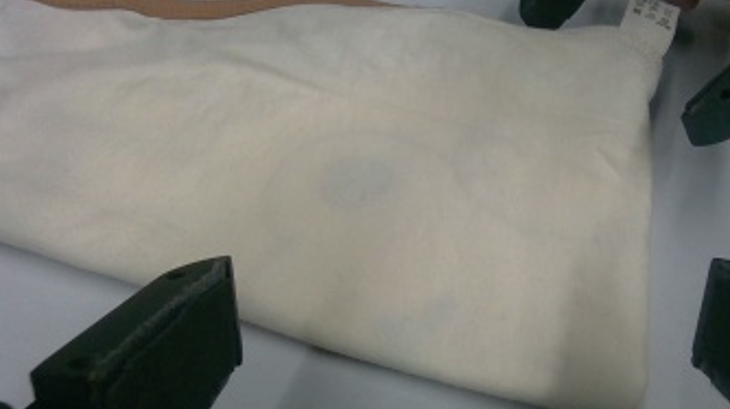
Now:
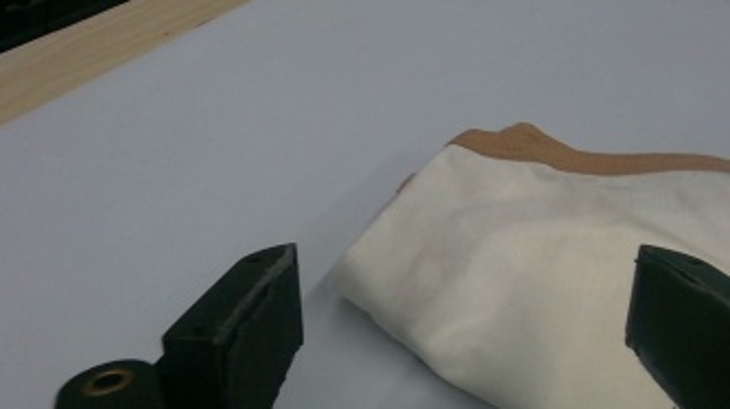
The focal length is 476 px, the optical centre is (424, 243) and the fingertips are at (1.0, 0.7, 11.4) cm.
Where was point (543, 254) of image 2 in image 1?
[111, 97]
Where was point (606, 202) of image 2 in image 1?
[198, 42]
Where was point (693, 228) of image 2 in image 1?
[290, 56]
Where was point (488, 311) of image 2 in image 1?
[14, 151]
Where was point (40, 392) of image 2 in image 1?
out of view
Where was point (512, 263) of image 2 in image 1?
[66, 106]
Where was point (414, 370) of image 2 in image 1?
out of view
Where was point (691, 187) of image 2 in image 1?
[293, 18]
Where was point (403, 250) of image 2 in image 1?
out of view
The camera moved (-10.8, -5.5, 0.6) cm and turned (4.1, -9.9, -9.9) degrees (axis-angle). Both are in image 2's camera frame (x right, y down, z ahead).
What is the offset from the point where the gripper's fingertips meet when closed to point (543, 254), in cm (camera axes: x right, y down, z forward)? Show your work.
Match in image 1: (111, 97)
Lens distortion: small
Corrected for the turn = (111, 97) rotated by (-4.1, 9.9, 9.9) degrees = (245, 105)
Parallax in x = 245 - 543 = -298 px
Pixels from centre = 245 - 424 = -179 px
Depth = (focal length * move right - pixels from centre * move ahead) / parallax = (476 * (-10.8) - (-179) * 0.6) / (-298) = (-5140.8 - (-107.4)) / (-298) = -5033.4 / (-298) = 16.9 cm
Right of the camera = (x - centre x) * depth / focal length = (543 - 424) * 16.9 / 476 = 4.2 cm
Down from the camera = (y - centre y) * depth / focal length = (254 - 243) * 16.9 / 476 = 0.4 cm
From the fingertips = (right, down, depth) - fingertips = (4.2, 0.4, 16.9) - (1.0, 0.7, 11.4) = (3.2, -0.3, 5.5) cm
Between the fingers? no
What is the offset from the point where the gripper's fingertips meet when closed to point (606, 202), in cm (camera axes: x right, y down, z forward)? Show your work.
Match in image 1: (198, 42)
Lens distortion: small
Corrected for the turn = (198, 42) rotated by (-4.1, 9.9, 9.9) degrees = (327, 65)
Parallax in x = 327 - 606 = -279 px
Pixels from centre = 327 - 424 = -97 px
Depth = (focal length * move right - pixels from centre * move ahead) / parallax = (476 * (-10.8) - (-97) * 0.6) / (-279) = (-5140.8 - (-58.2)) / (-279) = -5082.6 / (-279) = 18.2 cm
Right of the camera = (x - centre x) * depth / focal length = (606 - 424) * 18.2 / 476 = 7.0 cm
Down from the camera = (y - centre y) * depth / focal length = (202 - 243) * 18.2 / 476 = -1.6 cm
From the fingertips = (right, down, depth) - fingertips = (7.0, -1.6, 18.2) - (1.0, 0.7, 11.4) = (6.0, -2.3, 6.8) cm
Between the fingers? no
